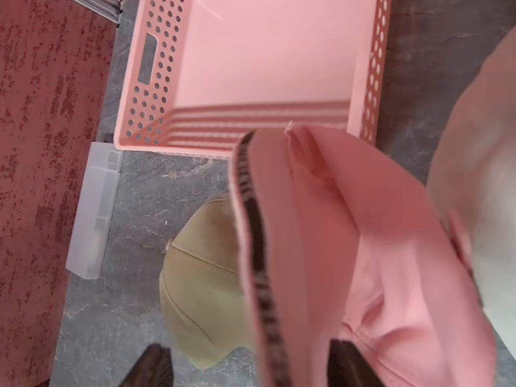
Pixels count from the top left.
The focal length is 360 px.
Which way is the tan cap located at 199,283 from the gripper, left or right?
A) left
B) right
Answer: A) left
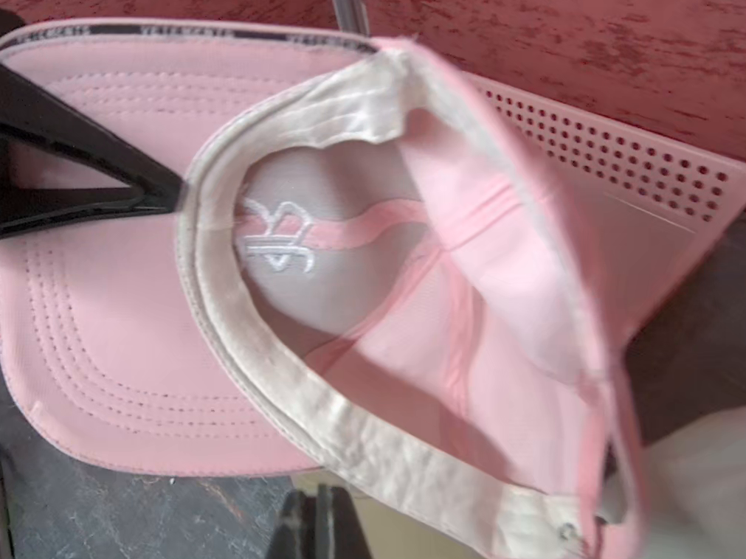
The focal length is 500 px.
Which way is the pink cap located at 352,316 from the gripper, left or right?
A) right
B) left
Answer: A) right
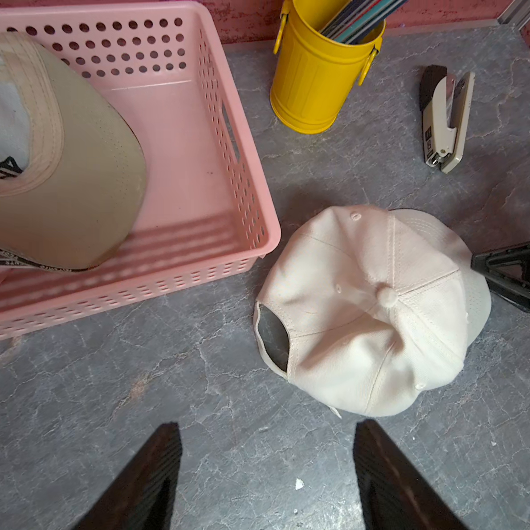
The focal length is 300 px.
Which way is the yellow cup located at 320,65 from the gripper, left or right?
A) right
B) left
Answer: A) right
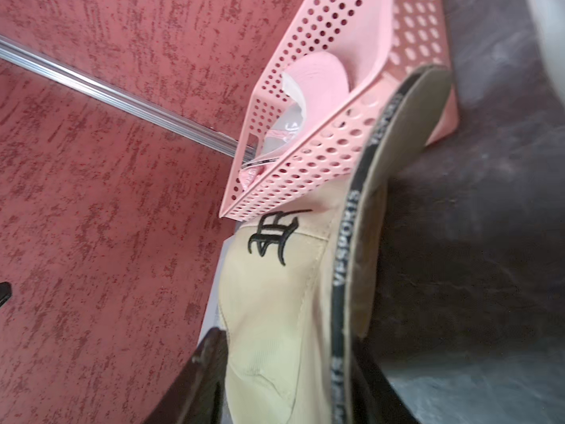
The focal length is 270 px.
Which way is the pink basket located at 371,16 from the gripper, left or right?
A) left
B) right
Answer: B) right
